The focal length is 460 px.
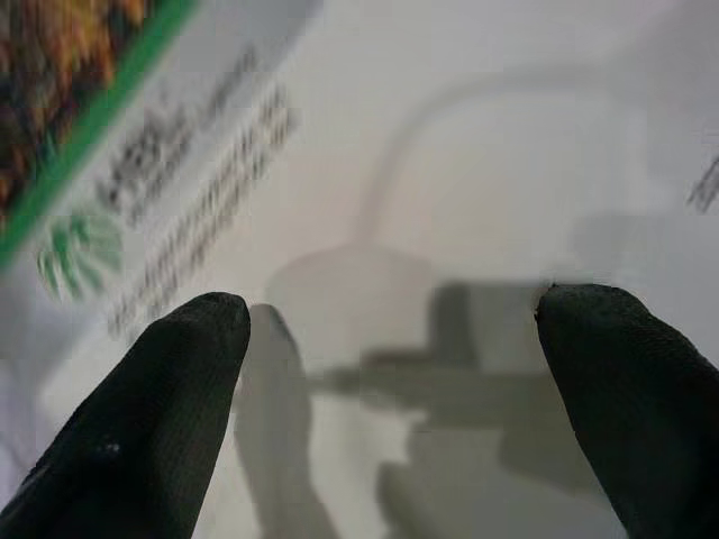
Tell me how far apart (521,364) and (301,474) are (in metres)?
0.06

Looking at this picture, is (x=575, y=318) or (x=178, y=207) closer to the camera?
(x=575, y=318)

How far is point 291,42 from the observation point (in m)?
0.12

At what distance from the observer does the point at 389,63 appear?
11.4 cm

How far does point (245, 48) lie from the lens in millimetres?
121

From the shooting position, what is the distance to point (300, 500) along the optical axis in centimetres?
11.2

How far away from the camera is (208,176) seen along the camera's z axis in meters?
0.12

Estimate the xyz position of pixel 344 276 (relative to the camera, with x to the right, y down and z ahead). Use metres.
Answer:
(-0.005, 0.002, 0.114)

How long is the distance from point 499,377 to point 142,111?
0.381 ft

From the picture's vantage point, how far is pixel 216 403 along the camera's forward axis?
81mm

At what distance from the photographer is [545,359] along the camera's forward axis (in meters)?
0.10

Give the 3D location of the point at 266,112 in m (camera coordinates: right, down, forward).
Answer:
(-0.026, -0.041, 0.119)

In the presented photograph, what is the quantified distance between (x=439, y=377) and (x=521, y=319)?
0.02 m

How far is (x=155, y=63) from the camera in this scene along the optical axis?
4.88 inches

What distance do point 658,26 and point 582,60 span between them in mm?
18

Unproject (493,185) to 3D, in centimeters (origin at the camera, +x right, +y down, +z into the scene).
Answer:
(3.1, -2.0, 10.8)

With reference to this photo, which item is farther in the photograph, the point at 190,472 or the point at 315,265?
the point at 315,265

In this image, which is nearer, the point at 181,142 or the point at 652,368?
the point at 652,368

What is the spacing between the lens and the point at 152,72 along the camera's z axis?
0.407 feet

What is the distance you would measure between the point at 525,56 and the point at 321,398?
0.10 meters

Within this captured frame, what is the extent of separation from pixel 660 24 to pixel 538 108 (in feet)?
0.11
